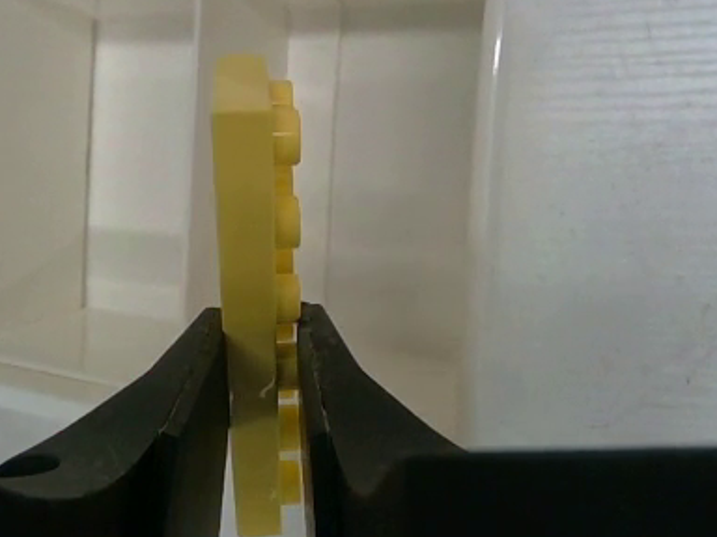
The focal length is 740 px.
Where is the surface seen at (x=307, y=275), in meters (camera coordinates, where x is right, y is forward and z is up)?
(-0.019, 0.271, -0.002)

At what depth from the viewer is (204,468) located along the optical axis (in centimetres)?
9.5

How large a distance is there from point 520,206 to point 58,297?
17.8cm

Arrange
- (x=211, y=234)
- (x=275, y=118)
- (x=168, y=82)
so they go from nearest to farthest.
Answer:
(x=275, y=118), (x=211, y=234), (x=168, y=82)

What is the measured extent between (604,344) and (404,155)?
90mm

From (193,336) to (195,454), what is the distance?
0.037 metres

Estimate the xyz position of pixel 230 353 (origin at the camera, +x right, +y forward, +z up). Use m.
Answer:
(-0.023, 0.130, -0.015)

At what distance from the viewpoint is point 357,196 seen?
10.37 inches

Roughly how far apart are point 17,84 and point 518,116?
0.174 m

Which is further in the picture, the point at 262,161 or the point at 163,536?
the point at 262,161

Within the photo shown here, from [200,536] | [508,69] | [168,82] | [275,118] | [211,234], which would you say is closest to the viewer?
[200,536]

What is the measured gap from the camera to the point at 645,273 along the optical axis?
0.238 m

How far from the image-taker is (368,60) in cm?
25.8

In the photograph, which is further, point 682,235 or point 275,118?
point 682,235

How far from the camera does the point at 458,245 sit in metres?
0.255

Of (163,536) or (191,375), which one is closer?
(163,536)

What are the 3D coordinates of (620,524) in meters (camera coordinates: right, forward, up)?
(0.011, 0.034, -0.011)

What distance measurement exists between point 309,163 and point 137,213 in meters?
0.077

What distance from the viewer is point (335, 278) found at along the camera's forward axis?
0.268m

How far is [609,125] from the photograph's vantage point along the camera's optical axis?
23.7 cm

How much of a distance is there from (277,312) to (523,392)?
0.146 meters

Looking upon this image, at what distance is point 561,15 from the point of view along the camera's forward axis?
0.783 feet

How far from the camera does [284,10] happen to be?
0.833 ft
